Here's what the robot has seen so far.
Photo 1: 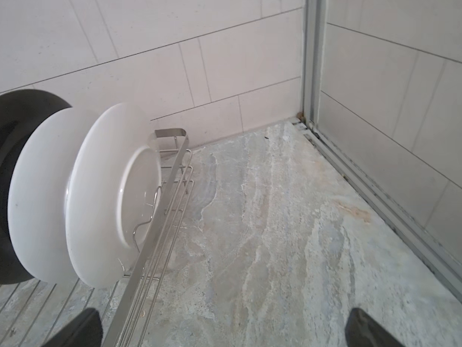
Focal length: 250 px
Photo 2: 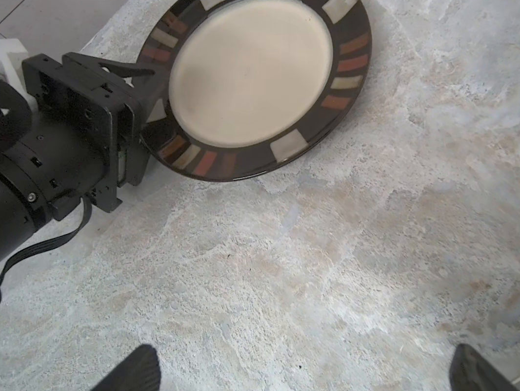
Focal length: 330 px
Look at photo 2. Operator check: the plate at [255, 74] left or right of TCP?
left
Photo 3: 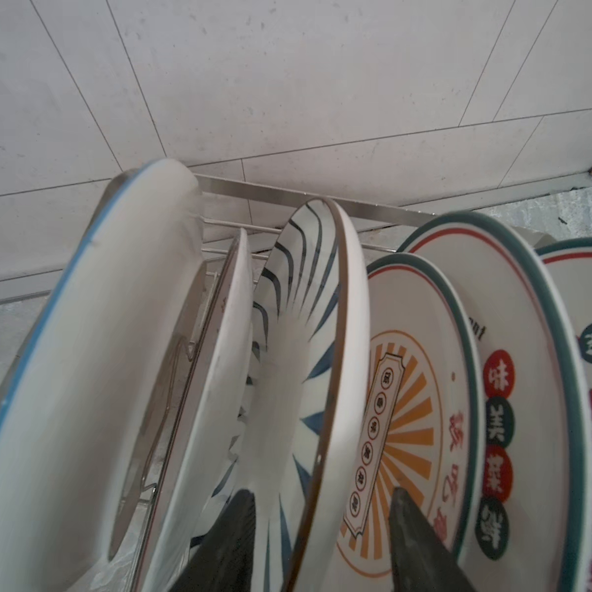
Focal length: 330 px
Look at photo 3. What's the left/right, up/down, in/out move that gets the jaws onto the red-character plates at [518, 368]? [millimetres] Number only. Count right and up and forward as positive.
70, 24, 30
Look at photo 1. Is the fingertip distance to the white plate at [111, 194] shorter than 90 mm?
no
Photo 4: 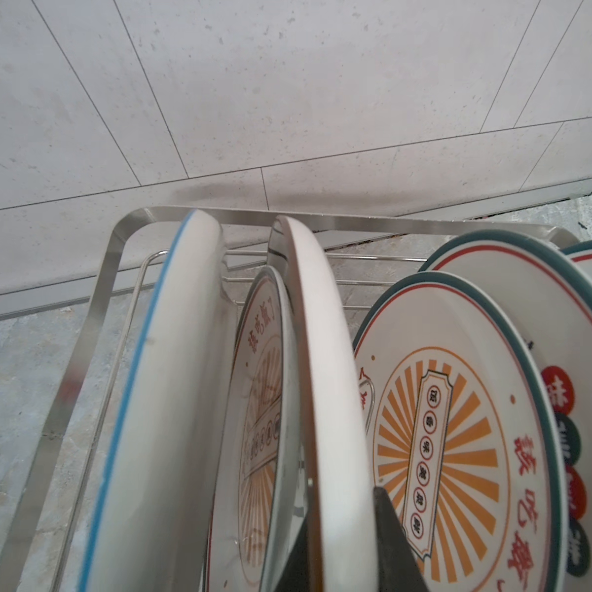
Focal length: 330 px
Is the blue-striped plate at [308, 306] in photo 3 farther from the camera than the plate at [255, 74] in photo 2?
no
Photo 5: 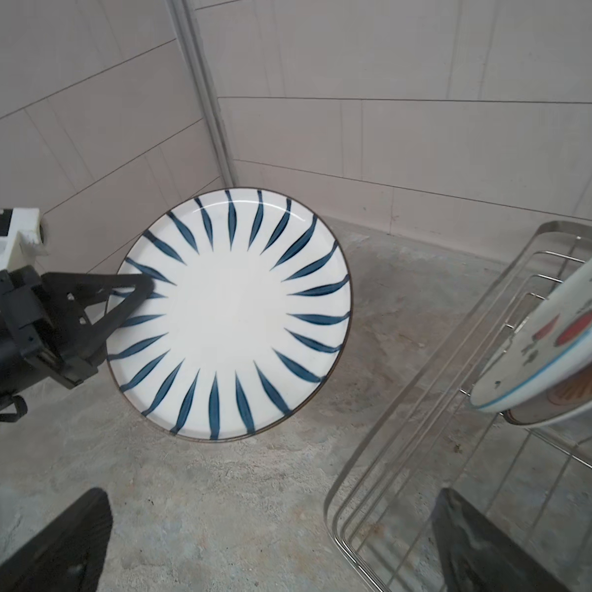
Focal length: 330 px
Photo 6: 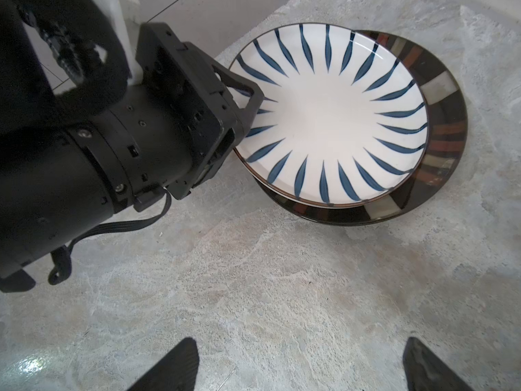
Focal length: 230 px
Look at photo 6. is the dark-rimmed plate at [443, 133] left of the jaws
no
